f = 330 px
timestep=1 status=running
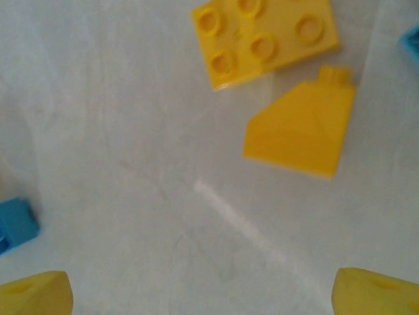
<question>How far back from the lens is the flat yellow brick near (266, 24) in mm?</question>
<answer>115</answer>
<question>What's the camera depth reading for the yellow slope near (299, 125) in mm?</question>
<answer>107</answer>
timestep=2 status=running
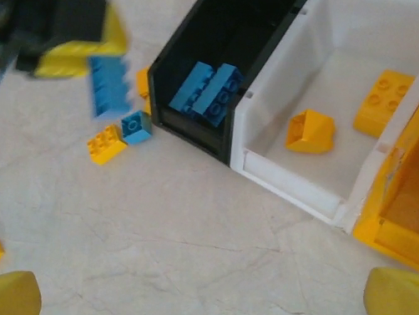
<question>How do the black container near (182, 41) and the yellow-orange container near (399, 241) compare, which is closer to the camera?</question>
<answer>yellow-orange container</answer>
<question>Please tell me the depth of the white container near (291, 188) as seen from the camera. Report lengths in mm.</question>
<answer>278</answer>
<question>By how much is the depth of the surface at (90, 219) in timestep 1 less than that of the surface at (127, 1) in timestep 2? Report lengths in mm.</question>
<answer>349</answer>
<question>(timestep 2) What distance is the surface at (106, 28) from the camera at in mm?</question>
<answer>235</answer>
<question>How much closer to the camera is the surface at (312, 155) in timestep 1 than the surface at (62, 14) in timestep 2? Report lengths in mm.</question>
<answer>104</answer>
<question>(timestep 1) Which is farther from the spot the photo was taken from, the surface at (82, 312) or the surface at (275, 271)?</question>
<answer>surface at (82, 312)</answer>
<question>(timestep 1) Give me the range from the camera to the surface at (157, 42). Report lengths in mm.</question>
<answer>158</answer>
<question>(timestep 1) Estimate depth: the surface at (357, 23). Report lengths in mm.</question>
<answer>121</answer>
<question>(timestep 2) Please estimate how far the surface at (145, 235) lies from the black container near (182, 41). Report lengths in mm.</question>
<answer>217</answer>
